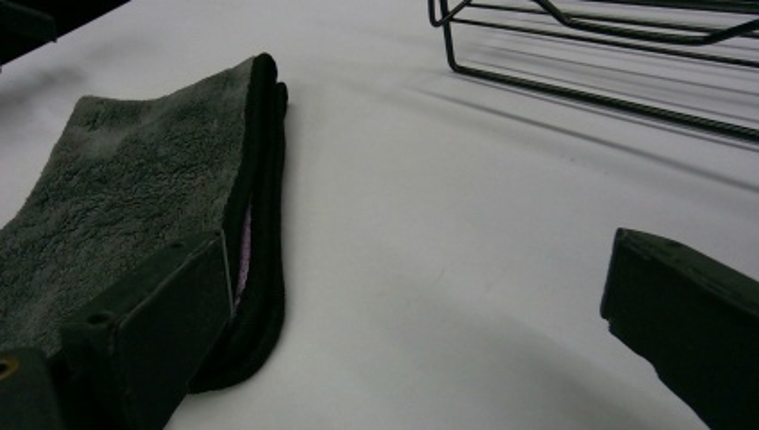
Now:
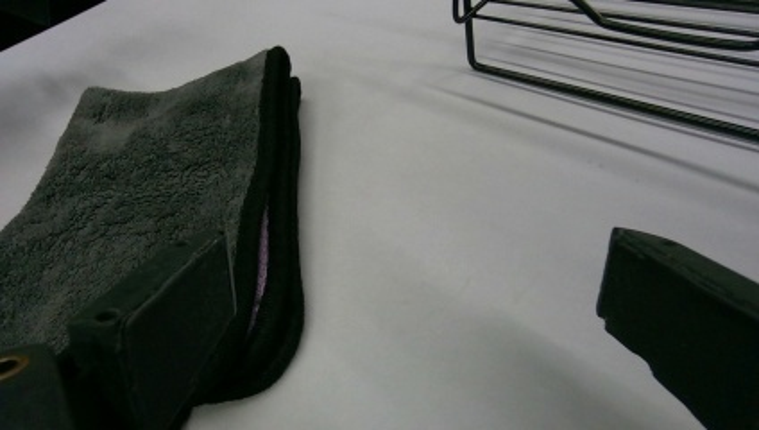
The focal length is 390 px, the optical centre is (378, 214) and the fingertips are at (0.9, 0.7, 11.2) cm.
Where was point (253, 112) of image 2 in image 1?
[239, 116]
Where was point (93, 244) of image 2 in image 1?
[84, 244]
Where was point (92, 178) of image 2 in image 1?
[84, 182]
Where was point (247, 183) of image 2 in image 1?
[232, 183]
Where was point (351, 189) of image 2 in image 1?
[334, 187]
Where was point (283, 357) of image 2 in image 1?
[264, 348]
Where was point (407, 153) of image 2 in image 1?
[389, 152]
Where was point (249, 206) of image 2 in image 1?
[233, 205]
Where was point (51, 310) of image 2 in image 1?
[41, 308]
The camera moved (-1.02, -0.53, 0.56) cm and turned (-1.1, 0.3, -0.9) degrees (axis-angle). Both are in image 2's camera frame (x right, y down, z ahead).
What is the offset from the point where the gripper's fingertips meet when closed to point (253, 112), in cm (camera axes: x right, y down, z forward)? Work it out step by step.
In image 1: (239, 116)
Lens distortion: small
Without the rotation = (239, 116) rotated by (1.1, -0.3, 0.9) degrees = (238, 106)
Parallax in x = 238 - 253 = -15 px
Pixels from centre = 238 - 378 = -140 px
Depth = (focal length × move right - pixels from centre × move ahead) / parallax = (390 × (-1.02) - (-140) × 0.56) / (-15) = (-397.8 - (-78.4)) / (-15) = -319.4 / (-15) = 21.3 cm
Right of the camera = (x - centre x) × depth / focal length = (253 - 378) × 21.3 / 390 = -6.8 cm
Down from the camera = (y - centre y) × depth / focal length = (112 - 214) × 21.3 / 390 = -5.6 cm
From the fingertips = (right, down, depth) - fingertips = (-6.8, -5.6, 21.3) - (0.9, 0.7, 11.2) = (-7.7, -6.3, 10.1) cm
Is that point where the fingertips would close? no
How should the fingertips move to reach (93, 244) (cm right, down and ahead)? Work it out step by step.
In image 1: (84, 244)
Lens distortion: small
Without the rotation = (84, 244) rotated by (1.1, -0.3, 0.9) degrees = (81, 232)
Parallax in x = 81 - 93 = -12 px
Pixels from centre = 81 - 378 = -297 px
Depth = (focal length × move right - pixels from centre × move ahead) / parallax = (390 × (-1.02) - (-297) × 0.56) / (-12) = (-397.8 - (-166.32)) / (-12) = -231.48 / (-12) = 19.3 cm
Right of the camera = (x - centre x) × depth / focal length = (93 - 378) × 19.3 / 390 = -14.1 cm
Down from the camera = (y - centre y) × depth / focal length = (244 - 214) × 19.3 / 390 = 1.5 cm
From the fingertips = (right, down, depth) - fingertips = (-14.1, 1.5, 19.3) - (0.9, 0.7, 11.2) = (-15.0, 0.8, 8.1) cm
Is that point where the fingertips would close? no
